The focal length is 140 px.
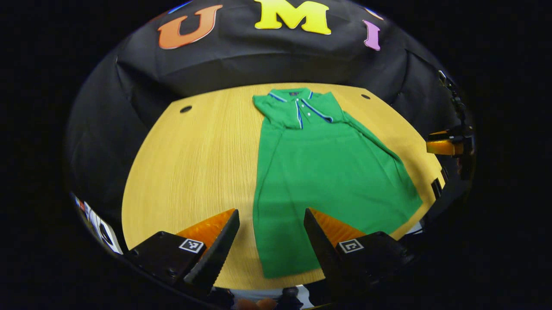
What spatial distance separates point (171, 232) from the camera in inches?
6.05

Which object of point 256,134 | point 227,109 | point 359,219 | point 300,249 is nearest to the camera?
point 300,249

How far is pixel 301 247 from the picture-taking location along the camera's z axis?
154 mm

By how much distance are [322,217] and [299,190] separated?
0.329 feet

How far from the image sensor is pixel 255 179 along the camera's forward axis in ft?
0.76

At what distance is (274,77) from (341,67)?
0.35 m

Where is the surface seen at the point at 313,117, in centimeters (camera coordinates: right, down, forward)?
(10.6, -12.5, 35.2)

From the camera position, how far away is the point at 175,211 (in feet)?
0.60

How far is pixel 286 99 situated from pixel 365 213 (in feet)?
1.41

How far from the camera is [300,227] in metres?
0.17

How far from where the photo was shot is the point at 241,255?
0.483 feet

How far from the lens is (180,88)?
0.45 m

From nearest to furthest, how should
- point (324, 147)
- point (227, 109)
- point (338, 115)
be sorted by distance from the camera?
point (324, 147), point (338, 115), point (227, 109)

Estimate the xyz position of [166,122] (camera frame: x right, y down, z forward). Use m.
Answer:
(-0.403, -0.150, 0.379)

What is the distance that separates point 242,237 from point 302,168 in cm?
16.6

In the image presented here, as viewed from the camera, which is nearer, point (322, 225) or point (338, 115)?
point (322, 225)

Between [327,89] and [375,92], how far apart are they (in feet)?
1.53

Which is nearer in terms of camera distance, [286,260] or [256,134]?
[286,260]

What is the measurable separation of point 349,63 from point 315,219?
77.3 centimetres

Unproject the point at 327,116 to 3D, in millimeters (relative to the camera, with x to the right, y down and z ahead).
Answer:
(145, -130, 347)

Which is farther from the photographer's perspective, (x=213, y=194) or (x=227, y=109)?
(x=227, y=109)

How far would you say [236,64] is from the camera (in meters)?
0.44

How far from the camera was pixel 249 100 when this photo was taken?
44.3 centimetres
